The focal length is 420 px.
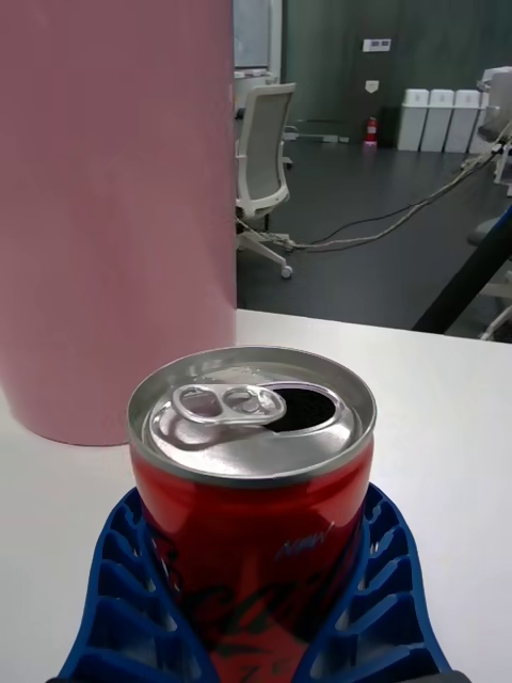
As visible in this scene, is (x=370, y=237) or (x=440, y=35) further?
(x=440, y=35)

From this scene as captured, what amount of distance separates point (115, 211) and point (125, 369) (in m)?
0.076

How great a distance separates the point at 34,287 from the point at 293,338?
18.8 centimetres

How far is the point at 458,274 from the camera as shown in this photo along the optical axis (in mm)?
571

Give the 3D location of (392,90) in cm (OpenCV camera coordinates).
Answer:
(189.0, -344.4, 559.2)

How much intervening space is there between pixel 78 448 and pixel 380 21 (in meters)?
6.802

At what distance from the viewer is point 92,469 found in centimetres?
21.5

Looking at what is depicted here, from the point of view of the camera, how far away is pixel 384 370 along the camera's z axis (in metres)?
0.283

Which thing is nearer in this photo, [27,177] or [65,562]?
[27,177]

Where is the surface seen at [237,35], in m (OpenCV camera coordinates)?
(-0.116, -2.437, 3.258)

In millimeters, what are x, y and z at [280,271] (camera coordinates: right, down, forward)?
(163, -427, 2445)

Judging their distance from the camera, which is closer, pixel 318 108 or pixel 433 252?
pixel 433 252

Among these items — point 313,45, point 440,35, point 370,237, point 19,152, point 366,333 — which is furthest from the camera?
point 313,45

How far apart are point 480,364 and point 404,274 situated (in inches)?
91.45

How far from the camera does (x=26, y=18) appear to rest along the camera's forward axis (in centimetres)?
12.1

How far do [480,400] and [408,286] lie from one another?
87.72 inches

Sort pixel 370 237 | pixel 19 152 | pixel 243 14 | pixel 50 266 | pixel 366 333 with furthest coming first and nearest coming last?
pixel 243 14
pixel 370 237
pixel 366 333
pixel 50 266
pixel 19 152

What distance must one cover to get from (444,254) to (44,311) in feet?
9.646

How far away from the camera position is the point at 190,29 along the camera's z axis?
5.77 inches

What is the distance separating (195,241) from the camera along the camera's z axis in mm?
190

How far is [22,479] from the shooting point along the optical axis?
0.210 metres

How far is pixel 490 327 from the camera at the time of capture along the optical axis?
1.717m

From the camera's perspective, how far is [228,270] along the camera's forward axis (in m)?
0.230
